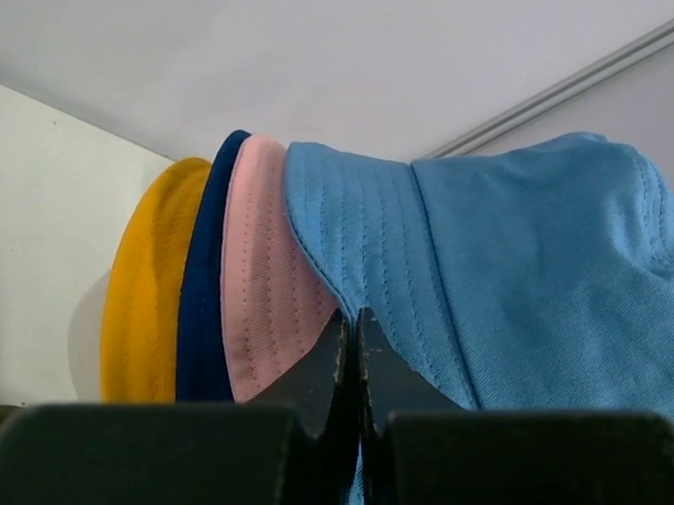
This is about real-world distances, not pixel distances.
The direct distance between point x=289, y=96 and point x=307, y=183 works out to 60 cm.
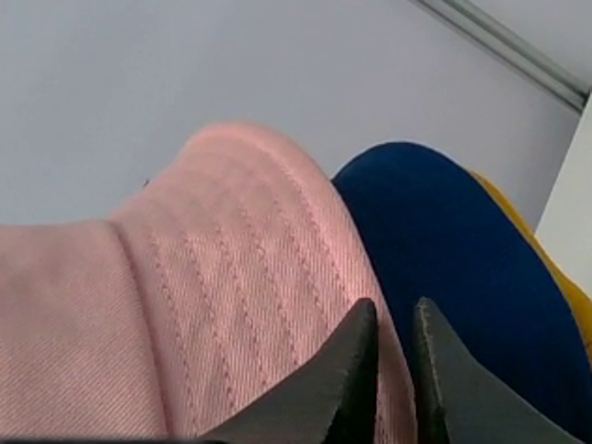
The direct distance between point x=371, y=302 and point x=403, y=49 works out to 81 cm.
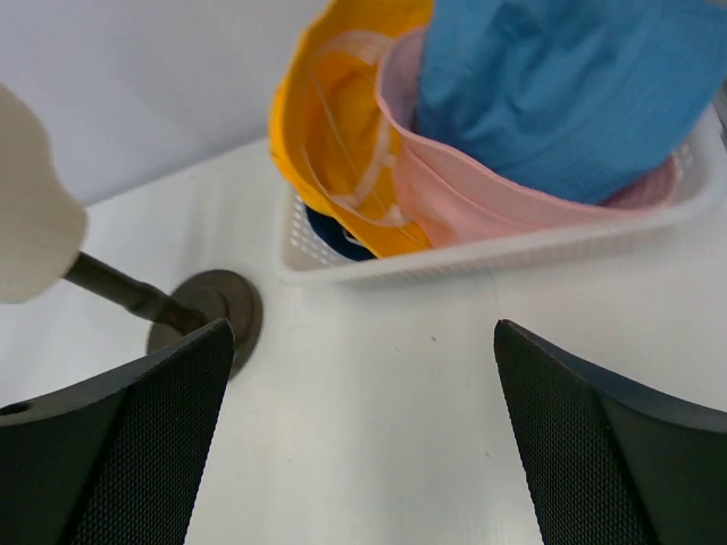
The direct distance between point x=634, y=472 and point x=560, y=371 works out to 3 cm.
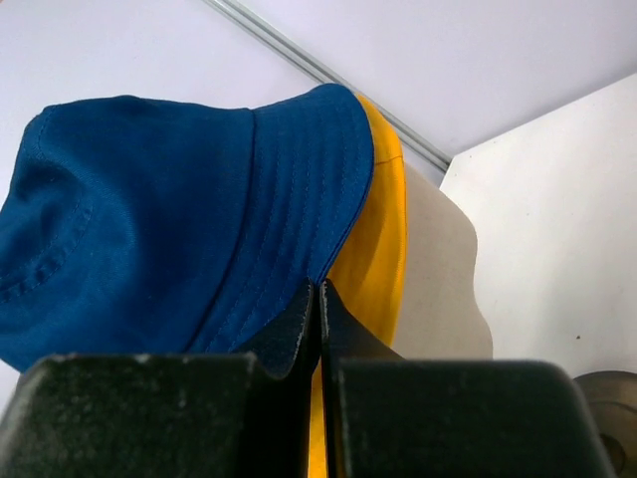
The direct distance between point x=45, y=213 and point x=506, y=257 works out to 58 cm.
